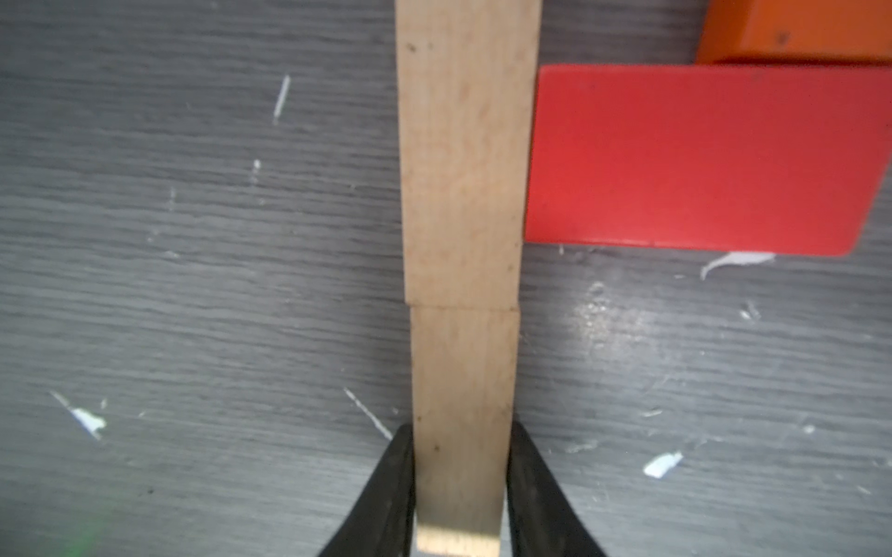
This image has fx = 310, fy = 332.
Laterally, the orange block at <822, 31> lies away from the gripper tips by 5.8 centimeters right.
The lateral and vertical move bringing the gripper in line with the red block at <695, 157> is 4.3 centimeters right and 7.9 centimeters up.
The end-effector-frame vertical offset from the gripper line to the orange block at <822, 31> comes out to 9.7 centimeters up.
